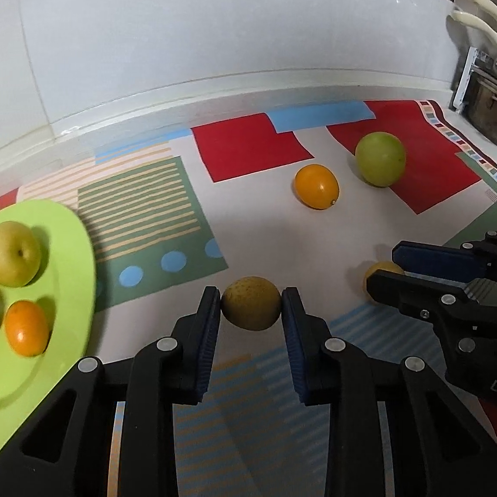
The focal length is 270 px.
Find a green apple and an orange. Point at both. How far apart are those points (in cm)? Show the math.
Green apple: pixel (380, 153), depth ~ 20.5 cm
Orange: pixel (315, 183), depth ~ 19.4 cm
Offset in the image plane ~ 7.0 cm
Depth offset = 20.5 - 19.4 = 1.1 cm
Distance = sqrt(offset in the image plane**2 + depth offset**2) = sqrt(7.0**2 + 1.1**2) = 7.1 cm
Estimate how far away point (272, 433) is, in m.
0.104
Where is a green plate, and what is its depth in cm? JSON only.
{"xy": [65, 262], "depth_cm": 15.3}
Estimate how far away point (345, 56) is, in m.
0.295
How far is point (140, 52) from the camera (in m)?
0.204
